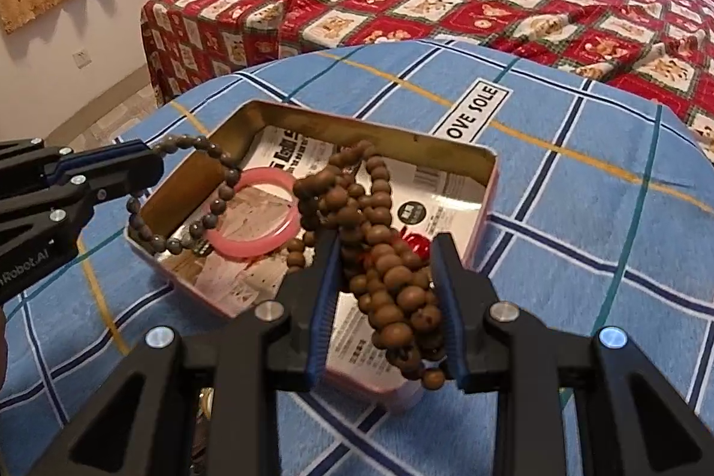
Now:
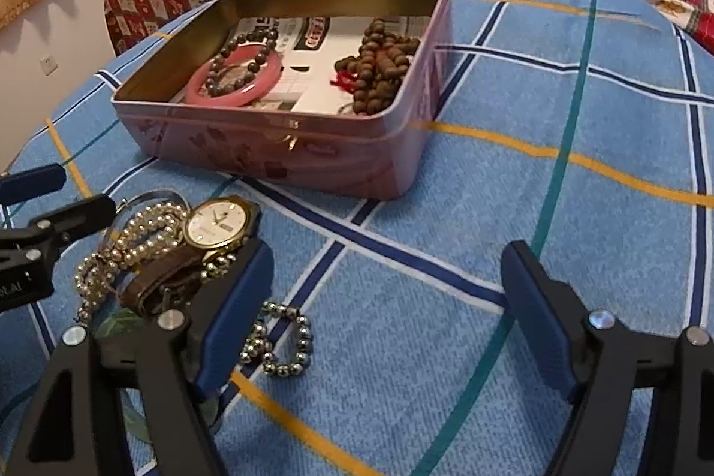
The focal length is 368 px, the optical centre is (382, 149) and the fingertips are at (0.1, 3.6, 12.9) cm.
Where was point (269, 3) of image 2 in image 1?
[298, 119]
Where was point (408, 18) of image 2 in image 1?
[448, 175]
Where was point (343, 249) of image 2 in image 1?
[348, 452]
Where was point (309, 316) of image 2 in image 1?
out of view
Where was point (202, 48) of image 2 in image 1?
[223, 157]
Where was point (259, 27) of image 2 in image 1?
[286, 142]
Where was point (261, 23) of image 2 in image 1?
[288, 136]
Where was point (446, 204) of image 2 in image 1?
[446, 427]
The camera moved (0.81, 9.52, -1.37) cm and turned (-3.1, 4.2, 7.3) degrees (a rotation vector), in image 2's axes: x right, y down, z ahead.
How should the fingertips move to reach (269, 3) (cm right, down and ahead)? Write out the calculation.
Same point in image 1: (298, 119)
Lens distortion: too large to triangulate
Depth by eye ≈ 28.1 cm
Right of the camera ≈ -9.5 cm
Down from the camera ≈ -12.2 cm
Offset = (right, down, depth) − fingertips = (-9.5, -12.2, 28.1) − (0.1, 3.6, 12.9) = (-9.6, -15.8, 15.2) cm
Between the fingers? no
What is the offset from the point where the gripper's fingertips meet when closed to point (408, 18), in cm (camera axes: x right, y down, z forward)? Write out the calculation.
Same point in image 1: (448, 175)
Lens distortion: small
With the camera's turn undone = (448, 175) rotated by (3.1, -4.2, -7.3) degrees = (422, 148)
Shift in y = 148 − 18 = 130 px
Pixels from centre = 148 − 149 = -1 px
Depth = (focal length × move down − pixels from centre × move ahead) ÷ shift = (368 × 9.52 − (-1) × (-1.37)) ÷ 130 = (3503.36 − 1.37) ÷ 130 = 3501.99 ÷ 130 = 26.9 cm
Right of the camera ≈ 2.0 cm
Down from the camera ≈ -10.0 cm
Offset = (right, down, depth) − fingertips = (2.0, -10.0, 26.9) − (0.1, 3.6, 12.9) = (1.9, -13.6, 14.0) cm
Between the fingers? no
